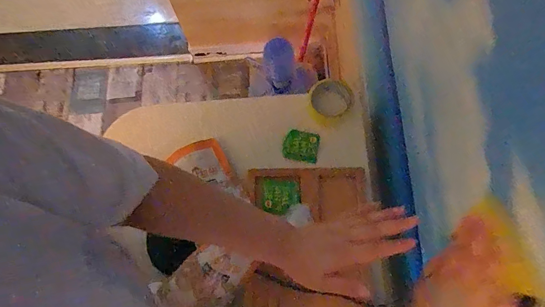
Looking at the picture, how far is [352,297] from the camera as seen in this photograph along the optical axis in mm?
609

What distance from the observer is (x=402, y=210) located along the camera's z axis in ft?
1.337

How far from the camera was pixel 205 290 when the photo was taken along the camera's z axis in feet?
1.947

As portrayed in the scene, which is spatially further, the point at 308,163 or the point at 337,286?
the point at 308,163

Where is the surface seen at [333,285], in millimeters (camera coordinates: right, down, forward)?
(112, 242, 618)

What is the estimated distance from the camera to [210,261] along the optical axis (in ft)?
1.955

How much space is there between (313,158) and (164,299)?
15.17 inches

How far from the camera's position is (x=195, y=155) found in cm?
67.2

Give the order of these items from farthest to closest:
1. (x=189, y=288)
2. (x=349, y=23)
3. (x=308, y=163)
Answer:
(x=349, y=23), (x=308, y=163), (x=189, y=288)

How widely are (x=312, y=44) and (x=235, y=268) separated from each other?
0.941 metres

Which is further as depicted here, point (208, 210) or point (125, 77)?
point (125, 77)

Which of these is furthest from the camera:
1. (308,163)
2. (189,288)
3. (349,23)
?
(349,23)

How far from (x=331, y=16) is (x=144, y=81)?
801 millimetres

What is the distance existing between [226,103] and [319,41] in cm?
66.6

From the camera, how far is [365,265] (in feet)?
2.024

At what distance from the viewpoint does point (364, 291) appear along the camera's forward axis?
0.607 m

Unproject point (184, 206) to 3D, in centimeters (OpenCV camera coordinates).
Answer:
(-16.3, 9.9, 62.7)

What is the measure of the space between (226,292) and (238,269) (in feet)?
0.149

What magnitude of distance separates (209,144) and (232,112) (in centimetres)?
13.4

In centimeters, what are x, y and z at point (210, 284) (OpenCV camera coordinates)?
(-10.9, 23.0, 59.5)

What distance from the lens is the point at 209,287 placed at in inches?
23.39

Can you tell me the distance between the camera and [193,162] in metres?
0.667

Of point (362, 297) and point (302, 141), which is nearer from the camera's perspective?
point (362, 297)
